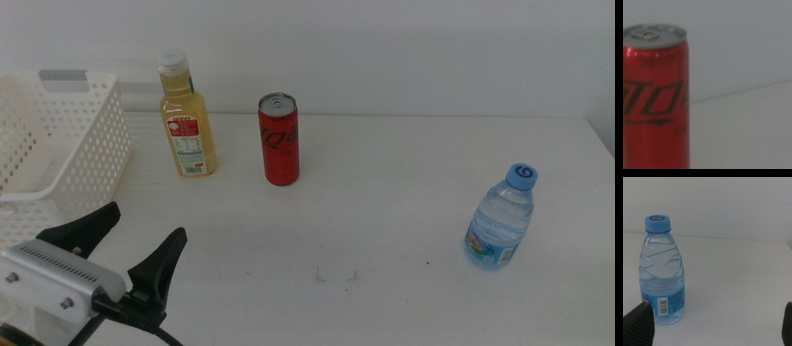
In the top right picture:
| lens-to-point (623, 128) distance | 14.6 inches |
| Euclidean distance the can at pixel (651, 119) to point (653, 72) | 1.5 inches |
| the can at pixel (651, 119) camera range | 14.0 inches |
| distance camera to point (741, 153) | 20.3 inches |
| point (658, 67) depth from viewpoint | 13.4 inches |
